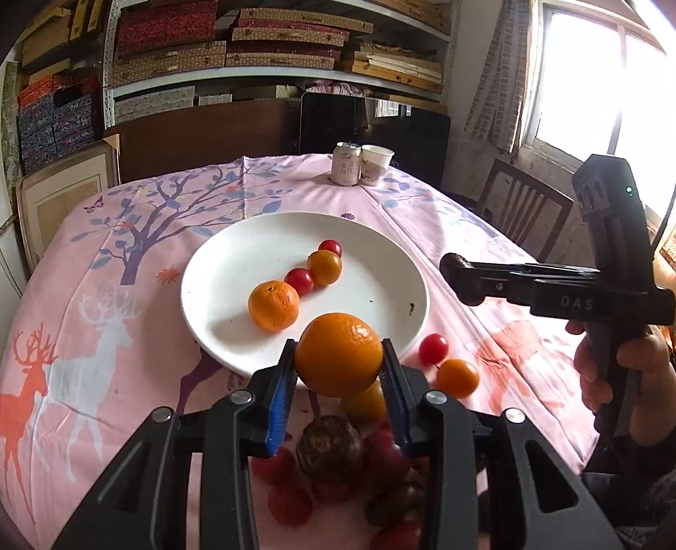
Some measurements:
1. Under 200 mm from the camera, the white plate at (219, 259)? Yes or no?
no
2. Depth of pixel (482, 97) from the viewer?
Estimated at 1173 mm.
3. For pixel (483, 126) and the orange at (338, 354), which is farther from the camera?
pixel (483, 126)
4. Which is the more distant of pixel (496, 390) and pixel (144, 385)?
My answer is pixel (496, 390).
